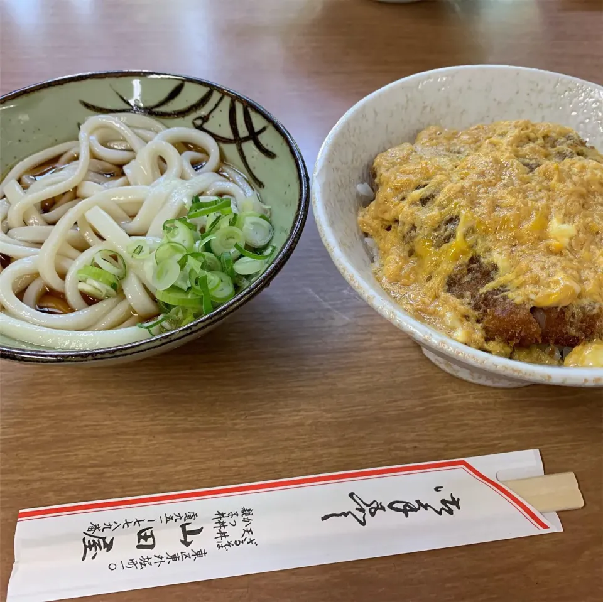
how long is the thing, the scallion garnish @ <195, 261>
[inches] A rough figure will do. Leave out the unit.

3

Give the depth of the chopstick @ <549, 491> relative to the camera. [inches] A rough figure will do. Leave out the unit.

10

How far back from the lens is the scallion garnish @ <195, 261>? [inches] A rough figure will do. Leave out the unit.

11

